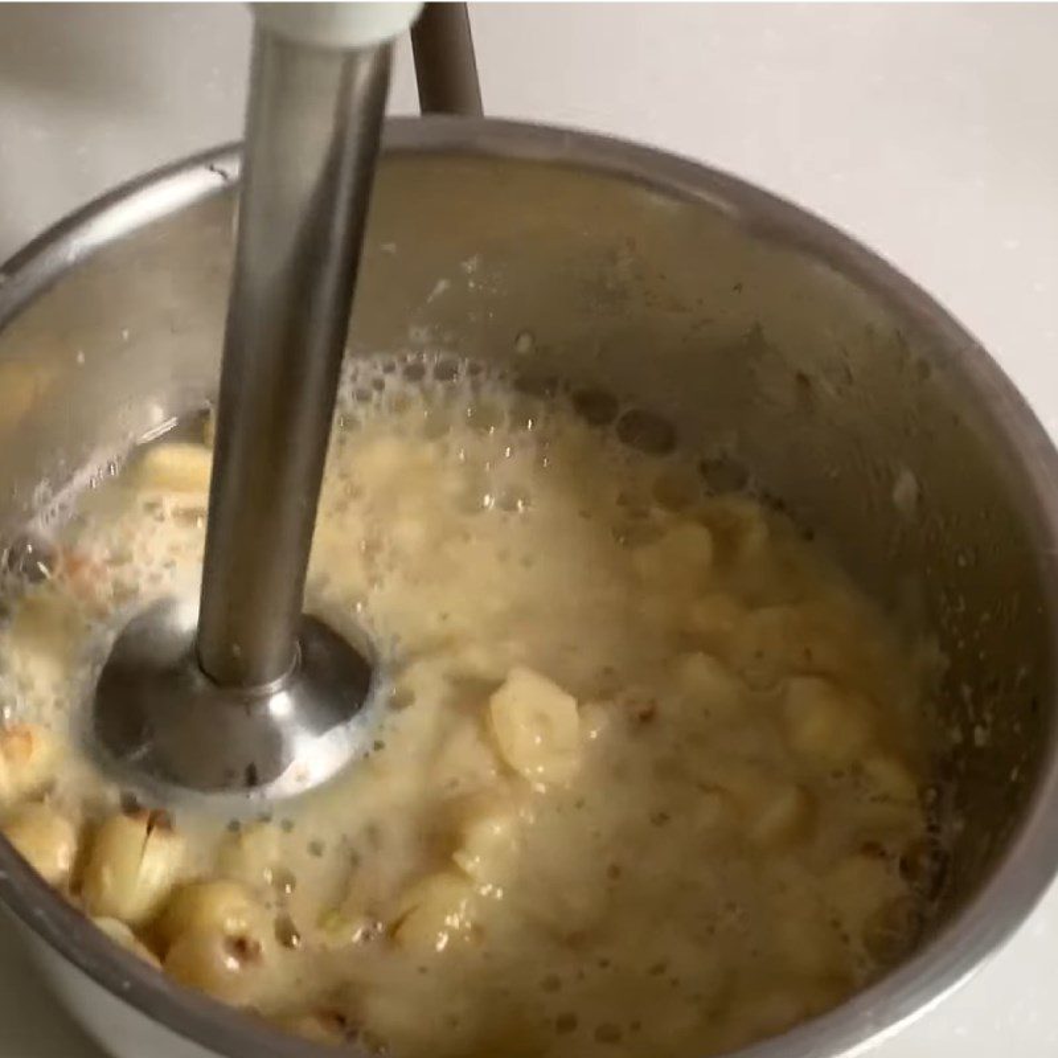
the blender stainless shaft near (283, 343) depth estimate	0.442 m.
